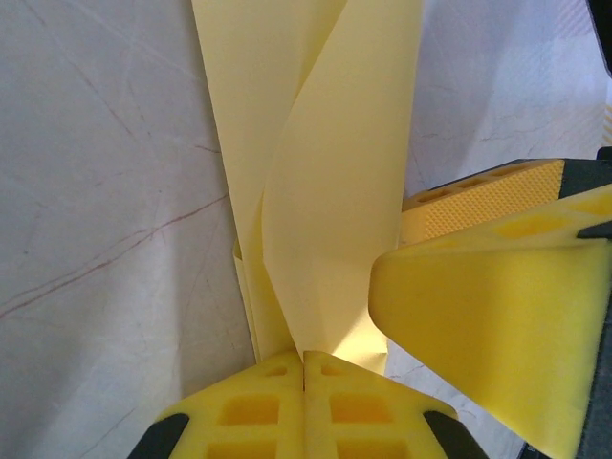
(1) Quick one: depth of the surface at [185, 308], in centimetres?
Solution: That's 7.2 cm.
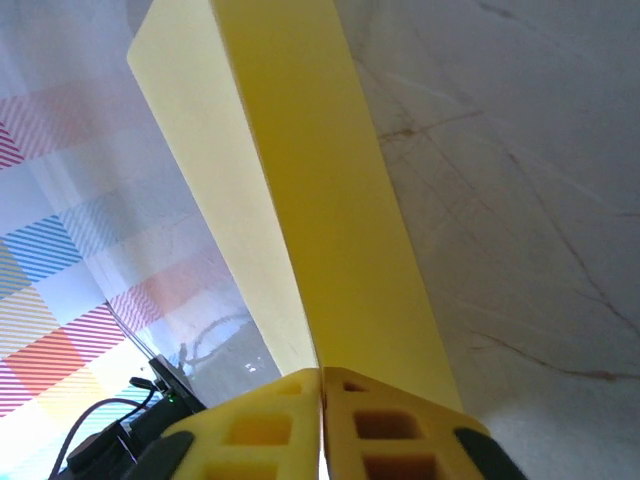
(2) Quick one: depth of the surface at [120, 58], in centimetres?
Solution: That's 14.6 cm.
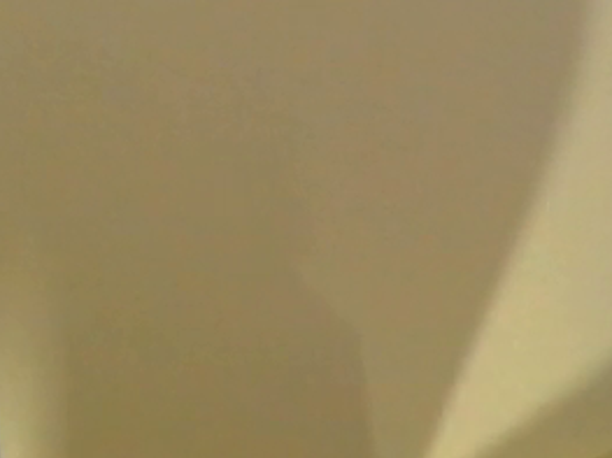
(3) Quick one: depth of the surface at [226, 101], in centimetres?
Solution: That's 9.0 cm.
